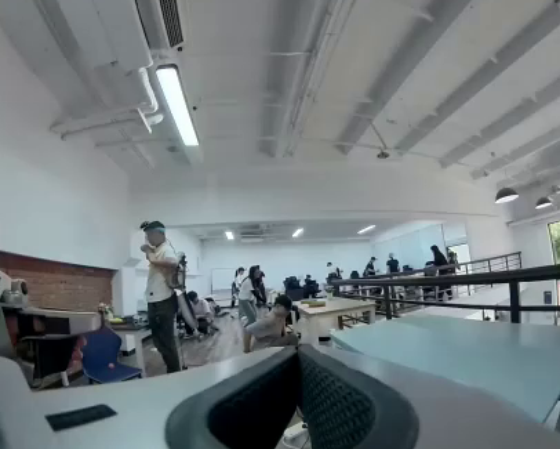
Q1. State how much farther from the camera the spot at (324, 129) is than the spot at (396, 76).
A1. 123 centimetres.

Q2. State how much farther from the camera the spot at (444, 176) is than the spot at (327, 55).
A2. 255 centimetres.

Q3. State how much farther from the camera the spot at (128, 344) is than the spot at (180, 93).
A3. 94 centimetres.

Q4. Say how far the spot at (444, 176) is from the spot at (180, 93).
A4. 594 centimetres.

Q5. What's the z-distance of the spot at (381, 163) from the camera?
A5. 421 centimetres.

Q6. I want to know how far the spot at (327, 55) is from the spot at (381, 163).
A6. 292 centimetres.

